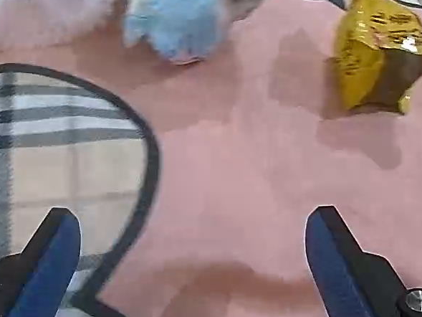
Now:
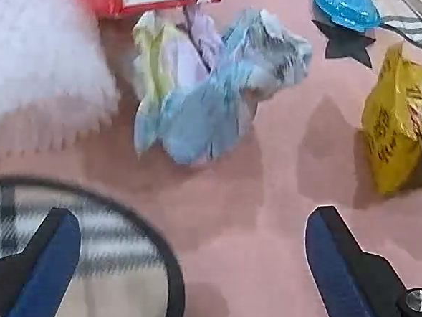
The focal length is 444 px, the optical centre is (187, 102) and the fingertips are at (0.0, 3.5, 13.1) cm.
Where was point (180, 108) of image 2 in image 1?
[164, 3]
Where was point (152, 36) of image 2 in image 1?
out of view
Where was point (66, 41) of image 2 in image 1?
out of view
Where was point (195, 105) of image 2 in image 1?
out of view
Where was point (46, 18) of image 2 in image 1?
out of view
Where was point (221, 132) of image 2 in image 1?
[199, 28]
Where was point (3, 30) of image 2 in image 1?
out of view
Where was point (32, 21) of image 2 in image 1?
out of view
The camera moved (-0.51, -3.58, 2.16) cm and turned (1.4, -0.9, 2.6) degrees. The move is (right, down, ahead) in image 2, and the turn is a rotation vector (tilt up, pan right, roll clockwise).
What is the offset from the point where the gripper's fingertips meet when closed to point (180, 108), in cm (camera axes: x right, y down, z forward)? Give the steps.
In image 1: (164, 3)
Lens distortion: small
Corrected for the turn = (164, 3) rotated by (-1.4, 0.9, -2.6) degrees = (167, 15)
Disparity in y = 15 - 108 = -93 px
Pixels from centre = 15 - 102 = -87 px
Depth = (focal length * move down - pixels from centre * move ahead) / disparity = (444 * (-3.58) - (-87) * 2.16) / (-93) = (-1589.52 - (-187.92)) / (-93) = -1401.6 / (-93) = 15.1 cm
Right of the camera = (x - centre x) * depth / focal length = (180 - 187) * 15.1 / 444 = -0.2 cm
Down from the camera = (y - centre y) * depth / focal length = (108 - 102) * 15.1 / 444 = 0.2 cm
From the fingertips = (right, down, depth) - fingertips = (-0.2, 0.2, 15.1) - (0.0, 3.5, 13.1) = (-0.2, -3.3, 2.0) cm
Between the fingers? no
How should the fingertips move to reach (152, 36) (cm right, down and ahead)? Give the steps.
In image 1: out of view, so can't triangulate
Depth: about 15.8 cm
Right of the camera = (x - centre x) * depth / focal length = (152 - 187) * 15.8 / 444 = -1.2 cm
Down from the camera = (y - centre y) * depth / focal length = (36 - 102) * 15.8 / 444 = -2.3 cm
From the fingertips = (right, down, depth) - fingertips = (-1.2, -2.3, 15.8) - (0.0, 3.5, 13.1) = (-1.2, -5.8, 2.7) cm
Between the fingers? no
